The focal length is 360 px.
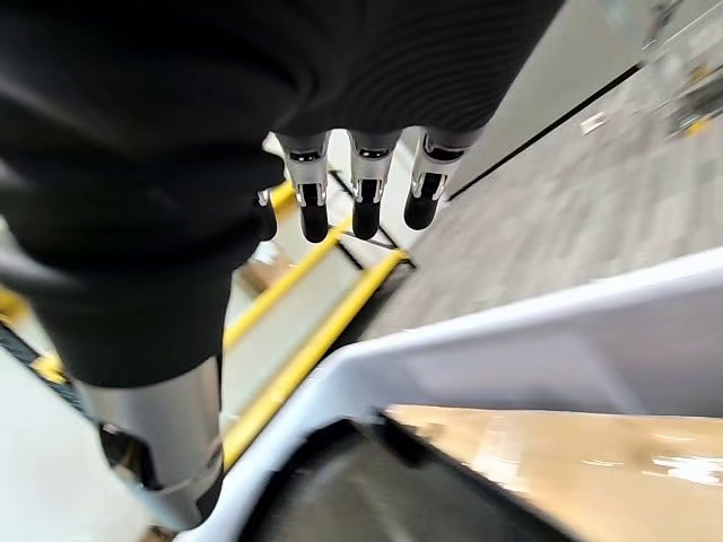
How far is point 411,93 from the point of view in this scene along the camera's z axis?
72 mm

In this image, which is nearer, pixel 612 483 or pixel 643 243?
pixel 612 483

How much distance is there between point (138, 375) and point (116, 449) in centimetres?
2.2

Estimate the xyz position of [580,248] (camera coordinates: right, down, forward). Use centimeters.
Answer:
(78.6, -13.1, 119.4)

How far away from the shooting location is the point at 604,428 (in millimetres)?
157

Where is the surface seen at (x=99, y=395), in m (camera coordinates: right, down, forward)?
(-0.046, 0.020, 0.067)

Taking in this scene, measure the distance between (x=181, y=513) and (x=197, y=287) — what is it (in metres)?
0.061

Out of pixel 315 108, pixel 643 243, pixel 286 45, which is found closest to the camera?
pixel 286 45

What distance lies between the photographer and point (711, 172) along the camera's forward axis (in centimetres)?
100.8

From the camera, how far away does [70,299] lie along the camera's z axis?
5.4 centimetres

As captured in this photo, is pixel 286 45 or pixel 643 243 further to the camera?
pixel 643 243

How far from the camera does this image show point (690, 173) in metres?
1.073

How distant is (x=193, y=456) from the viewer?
8.2 centimetres

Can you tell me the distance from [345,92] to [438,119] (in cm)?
2.6

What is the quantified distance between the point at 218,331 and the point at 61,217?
0.033 m

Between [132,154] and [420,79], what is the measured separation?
5.2 centimetres

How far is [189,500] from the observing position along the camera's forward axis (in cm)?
8.6

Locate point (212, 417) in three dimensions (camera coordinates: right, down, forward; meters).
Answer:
(-0.031, 0.030, 0.084)

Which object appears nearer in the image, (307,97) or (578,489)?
(307,97)

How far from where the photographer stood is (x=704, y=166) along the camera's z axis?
1.051m

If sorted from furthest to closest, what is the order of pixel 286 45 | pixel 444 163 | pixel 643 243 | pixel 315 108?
1. pixel 643 243
2. pixel 444 163
3. pixel 315 108
4. pixel 286 45

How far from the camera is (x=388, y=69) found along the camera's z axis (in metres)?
0.064
